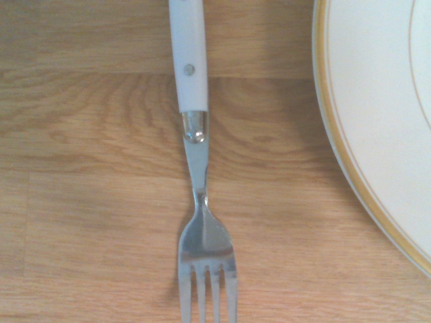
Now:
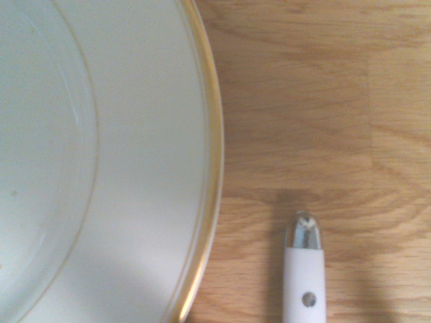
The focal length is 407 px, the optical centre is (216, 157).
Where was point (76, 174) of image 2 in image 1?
out of view
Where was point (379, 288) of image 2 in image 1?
out of view
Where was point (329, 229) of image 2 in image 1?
out of view
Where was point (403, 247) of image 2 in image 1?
out of view
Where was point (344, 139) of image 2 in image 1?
out of view
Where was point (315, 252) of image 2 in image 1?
out of view
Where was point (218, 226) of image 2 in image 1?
out of view
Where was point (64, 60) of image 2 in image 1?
out of view
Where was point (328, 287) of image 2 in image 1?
out of view
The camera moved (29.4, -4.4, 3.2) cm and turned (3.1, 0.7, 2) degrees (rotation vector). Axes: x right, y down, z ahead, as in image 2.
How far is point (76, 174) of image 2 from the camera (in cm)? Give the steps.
Same point in image 1: out of view, so can't triangulate
Depth by eye ~ 14.2 cm
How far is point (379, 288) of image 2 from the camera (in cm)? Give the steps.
Same point in image 1: out of view, so can't triangulate
Depth by eye ~ 14.7 cm
